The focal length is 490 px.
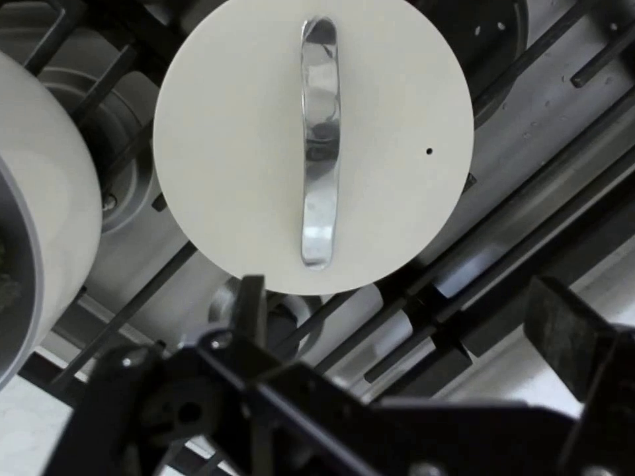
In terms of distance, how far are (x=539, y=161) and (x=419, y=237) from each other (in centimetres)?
15.1

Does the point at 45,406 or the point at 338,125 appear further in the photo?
the point at 45,406

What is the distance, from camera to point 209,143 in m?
0.292

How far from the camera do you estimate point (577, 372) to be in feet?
0.437

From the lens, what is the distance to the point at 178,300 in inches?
16.29

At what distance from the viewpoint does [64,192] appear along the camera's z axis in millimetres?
227

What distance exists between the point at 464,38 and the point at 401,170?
0.105 meters

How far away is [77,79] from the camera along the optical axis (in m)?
0.332

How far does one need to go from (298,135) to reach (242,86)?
4.4cm

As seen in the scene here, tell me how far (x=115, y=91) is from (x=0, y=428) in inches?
13.26

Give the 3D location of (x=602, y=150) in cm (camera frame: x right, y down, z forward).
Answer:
(20.9, -6.5, 36.4)

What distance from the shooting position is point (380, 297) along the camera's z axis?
363 mm

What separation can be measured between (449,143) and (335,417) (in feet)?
0.822

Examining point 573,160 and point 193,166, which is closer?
point 193,166

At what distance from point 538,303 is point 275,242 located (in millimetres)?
191

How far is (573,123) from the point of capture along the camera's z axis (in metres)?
0.389

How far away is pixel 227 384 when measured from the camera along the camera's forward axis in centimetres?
10.4

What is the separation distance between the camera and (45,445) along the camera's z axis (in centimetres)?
45.3

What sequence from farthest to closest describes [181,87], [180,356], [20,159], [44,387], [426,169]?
[44,387]
[426,169]
[181,87]
[20,159]
[180,356]

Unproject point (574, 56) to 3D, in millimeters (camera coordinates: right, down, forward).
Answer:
(191, -136, 369)

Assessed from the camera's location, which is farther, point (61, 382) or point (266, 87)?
point (61, 382)

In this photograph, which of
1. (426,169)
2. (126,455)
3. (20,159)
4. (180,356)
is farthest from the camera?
(426,169)

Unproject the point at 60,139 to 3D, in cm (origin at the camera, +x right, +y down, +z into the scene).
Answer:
(-12.7, -4.9, 23.7)
